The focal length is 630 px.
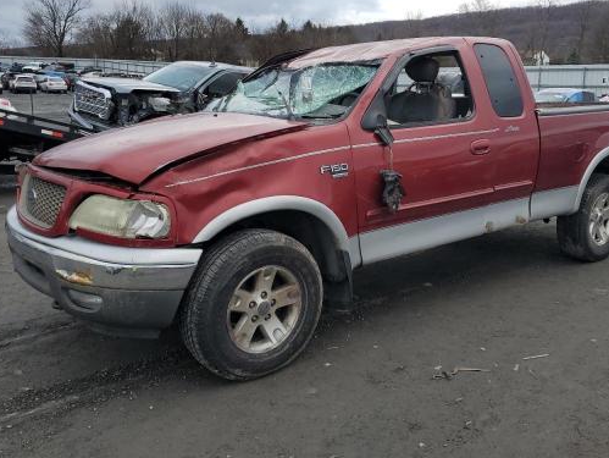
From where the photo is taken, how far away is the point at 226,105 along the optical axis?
488cm

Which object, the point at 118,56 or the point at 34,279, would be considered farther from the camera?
the point at 118,56

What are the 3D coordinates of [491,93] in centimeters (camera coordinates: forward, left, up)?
(470, -141, 102)

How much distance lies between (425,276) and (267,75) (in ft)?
7.11

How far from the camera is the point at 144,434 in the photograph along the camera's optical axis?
318 cm

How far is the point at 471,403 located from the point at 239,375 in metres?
1.26

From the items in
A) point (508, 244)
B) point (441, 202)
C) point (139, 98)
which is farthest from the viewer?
point (139, 98)

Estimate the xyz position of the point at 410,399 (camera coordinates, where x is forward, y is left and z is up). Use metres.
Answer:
(3.41, -0.57, -0.91)

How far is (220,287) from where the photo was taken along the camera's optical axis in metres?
3.35

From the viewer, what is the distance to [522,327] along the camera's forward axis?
171 inches

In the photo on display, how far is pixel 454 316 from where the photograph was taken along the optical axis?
179 inches

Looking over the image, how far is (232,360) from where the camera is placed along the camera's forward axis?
11.5 ft

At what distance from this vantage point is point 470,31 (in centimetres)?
6086

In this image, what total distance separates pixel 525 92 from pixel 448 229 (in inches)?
53.9

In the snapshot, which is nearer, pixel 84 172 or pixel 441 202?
pixel 84 172

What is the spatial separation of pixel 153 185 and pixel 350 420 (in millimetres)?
1549

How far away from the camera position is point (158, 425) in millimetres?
3253

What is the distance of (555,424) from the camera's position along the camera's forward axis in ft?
10.3

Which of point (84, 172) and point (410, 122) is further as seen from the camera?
point (410, 122)

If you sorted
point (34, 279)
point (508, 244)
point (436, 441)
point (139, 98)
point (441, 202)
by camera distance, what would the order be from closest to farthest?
1. point (436, 441)
2. point (34, 279)
3. point (441, 202)
4. point (508, 244)
5. point (139, 98)

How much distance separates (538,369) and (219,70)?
8366 millimetres

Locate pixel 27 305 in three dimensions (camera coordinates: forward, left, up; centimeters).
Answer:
(495, 210, -58)

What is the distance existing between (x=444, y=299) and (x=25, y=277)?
295 cm
